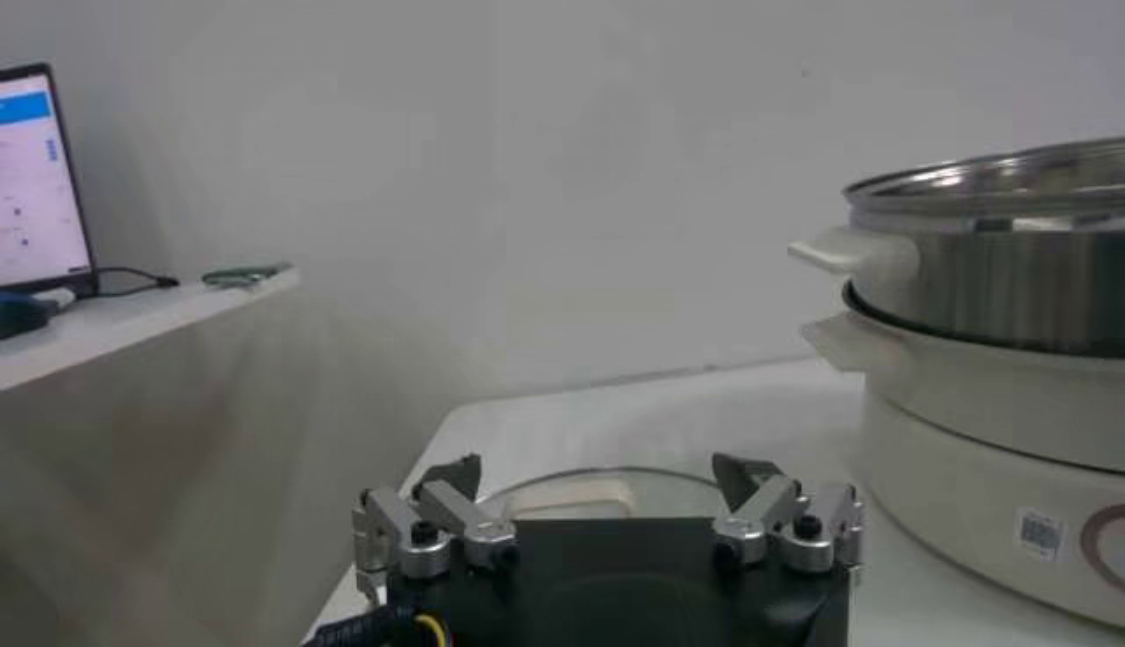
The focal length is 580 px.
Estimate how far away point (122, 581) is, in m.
0.900
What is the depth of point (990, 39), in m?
0.588
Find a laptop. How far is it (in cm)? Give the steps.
Position in the image: (39, 178)
Edge pixels: (47, 65), (47, 280)
Span in pixels = 280 - 65 = 215 px
Real span ≈ 24.3 cm
Distance = focal length × real span / span in pixels = 580 × 24.3 / 215 = 65.6 cm
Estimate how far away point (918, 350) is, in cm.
31.2
